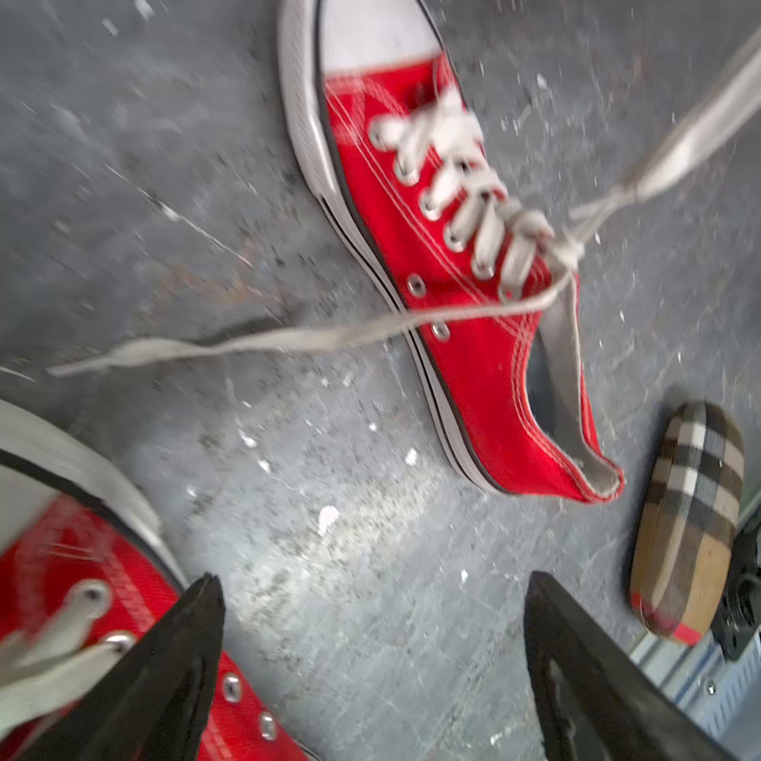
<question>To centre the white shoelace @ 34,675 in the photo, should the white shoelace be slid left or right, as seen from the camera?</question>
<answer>Right</answer>
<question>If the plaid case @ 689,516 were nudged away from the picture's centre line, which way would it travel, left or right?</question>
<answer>Right</answer>
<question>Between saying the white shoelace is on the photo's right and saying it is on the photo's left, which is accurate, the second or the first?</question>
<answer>The second</answer>
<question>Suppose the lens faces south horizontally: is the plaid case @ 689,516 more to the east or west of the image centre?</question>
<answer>West</answer>
